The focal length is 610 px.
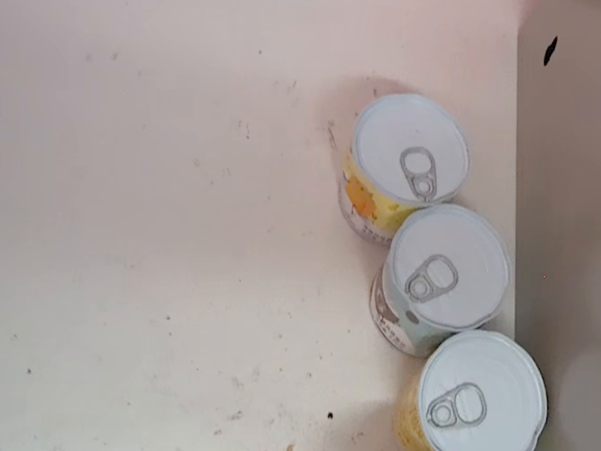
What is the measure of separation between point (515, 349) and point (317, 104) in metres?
0.223

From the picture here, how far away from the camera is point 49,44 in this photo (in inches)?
18.06

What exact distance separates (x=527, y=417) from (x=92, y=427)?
22.7 centimetres

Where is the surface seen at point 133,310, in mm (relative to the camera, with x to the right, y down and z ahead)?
(-84, 46, 392)

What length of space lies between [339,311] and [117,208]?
0.453ft

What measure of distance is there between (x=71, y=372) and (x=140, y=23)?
219mm

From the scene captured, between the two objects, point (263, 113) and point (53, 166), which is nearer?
point (53, 166)

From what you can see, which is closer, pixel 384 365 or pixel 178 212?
pixel 384 365

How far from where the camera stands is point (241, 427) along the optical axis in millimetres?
367

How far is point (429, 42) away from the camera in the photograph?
0.494m

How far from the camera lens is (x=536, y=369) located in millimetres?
325

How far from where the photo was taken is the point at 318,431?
0.368 meters

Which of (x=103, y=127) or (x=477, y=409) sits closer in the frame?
(x=477, y=409)

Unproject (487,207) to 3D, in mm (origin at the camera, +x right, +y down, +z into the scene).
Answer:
(137, -14, 437)

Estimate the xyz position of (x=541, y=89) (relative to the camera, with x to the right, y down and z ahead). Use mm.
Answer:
(174, -96, 424)

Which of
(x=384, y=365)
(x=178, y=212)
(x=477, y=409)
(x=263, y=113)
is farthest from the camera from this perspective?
(x=263, y=113)

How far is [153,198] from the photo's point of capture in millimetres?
421

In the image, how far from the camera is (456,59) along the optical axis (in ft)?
1.610

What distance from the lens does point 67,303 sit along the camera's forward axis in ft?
1.286

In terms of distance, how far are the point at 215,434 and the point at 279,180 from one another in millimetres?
153

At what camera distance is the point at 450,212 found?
0.362m

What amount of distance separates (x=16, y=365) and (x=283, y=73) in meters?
0.229

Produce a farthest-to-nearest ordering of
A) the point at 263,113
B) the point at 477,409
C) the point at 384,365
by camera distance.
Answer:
the point at 263,113 → the point at 384,365 → the point at 477,409
